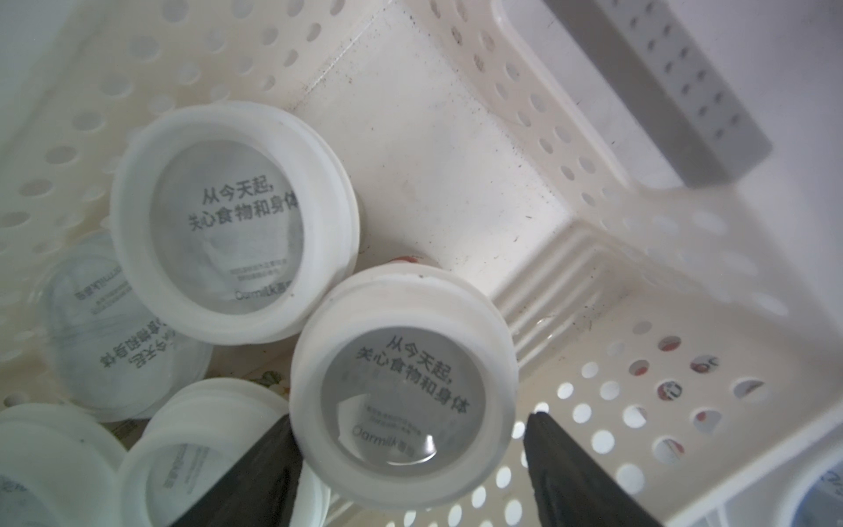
the white perforated basket located at column 510, row 176 forward distance from tips along the approach axis (millimeters): 92
wrist-cam fingertip alignment to the white perforated basket located at column 510, row 176 (millimeters): 49 to the right and 55 up
